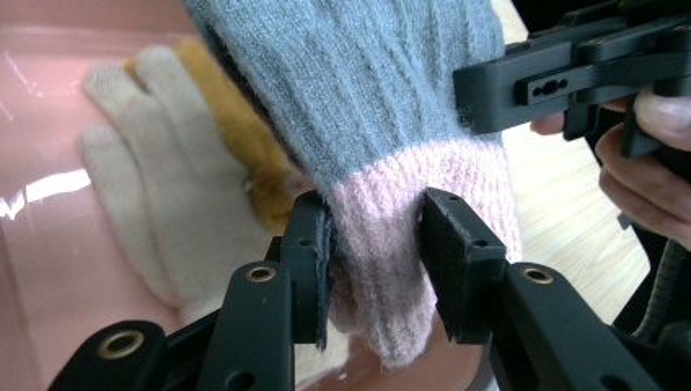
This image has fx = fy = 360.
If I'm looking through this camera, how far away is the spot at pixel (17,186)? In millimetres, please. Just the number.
165
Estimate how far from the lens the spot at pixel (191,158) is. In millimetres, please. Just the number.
179
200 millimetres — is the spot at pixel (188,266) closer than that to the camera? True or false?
True.
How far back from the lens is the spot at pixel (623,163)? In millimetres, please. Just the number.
165
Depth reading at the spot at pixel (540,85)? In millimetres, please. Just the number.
116
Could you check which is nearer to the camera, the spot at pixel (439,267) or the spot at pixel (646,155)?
spot at pixel (439,267)
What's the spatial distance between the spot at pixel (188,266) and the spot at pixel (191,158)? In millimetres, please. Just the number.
54
